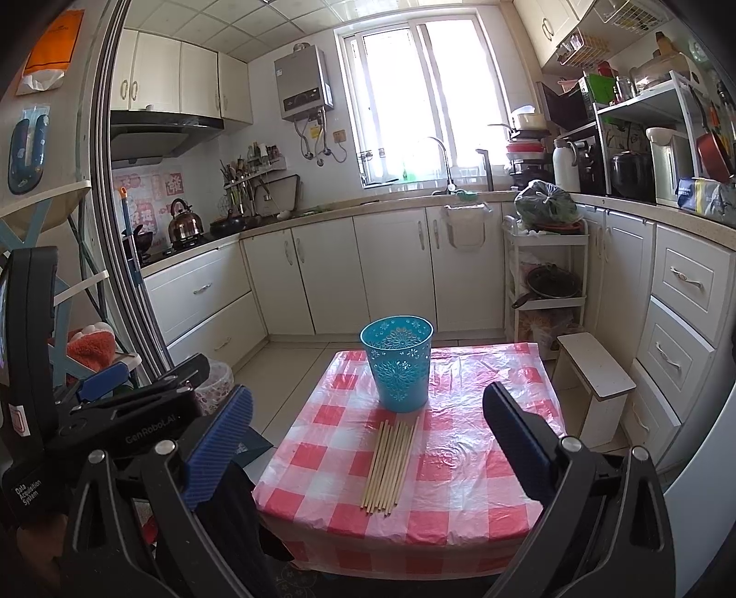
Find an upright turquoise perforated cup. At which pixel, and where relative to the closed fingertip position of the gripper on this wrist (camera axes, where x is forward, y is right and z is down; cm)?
[399, 364], offset (34.6, 5.2, 5.9)

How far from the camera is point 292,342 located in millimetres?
1836

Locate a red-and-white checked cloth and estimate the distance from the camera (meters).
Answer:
(465, 460), 0.392 meters

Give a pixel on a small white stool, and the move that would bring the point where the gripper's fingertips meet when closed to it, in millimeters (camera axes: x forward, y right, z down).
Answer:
(596,368), offset (566, 754, 163)

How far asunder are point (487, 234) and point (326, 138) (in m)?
1.31

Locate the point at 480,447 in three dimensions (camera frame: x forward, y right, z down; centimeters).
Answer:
(40.9, 18.8, 23.5)

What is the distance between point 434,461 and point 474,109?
2030 millimetres

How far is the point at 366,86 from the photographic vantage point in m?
1.57

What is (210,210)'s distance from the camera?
1.94 metres

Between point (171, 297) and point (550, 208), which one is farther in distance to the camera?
point (171, 297)

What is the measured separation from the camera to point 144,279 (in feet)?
3.15

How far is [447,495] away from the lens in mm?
338

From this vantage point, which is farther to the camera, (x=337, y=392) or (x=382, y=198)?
(x=382, y=198)

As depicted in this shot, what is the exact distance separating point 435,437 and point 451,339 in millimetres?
1124

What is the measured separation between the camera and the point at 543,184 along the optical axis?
0.92 metres

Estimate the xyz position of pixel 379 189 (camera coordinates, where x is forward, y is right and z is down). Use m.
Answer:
(1.830, 0.077, -0.818)

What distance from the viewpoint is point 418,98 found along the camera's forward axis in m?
1.55

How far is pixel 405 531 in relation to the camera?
0.956 feet

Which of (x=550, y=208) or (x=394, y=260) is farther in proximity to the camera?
(x=394, y=260)

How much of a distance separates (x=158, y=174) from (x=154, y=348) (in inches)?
63.17
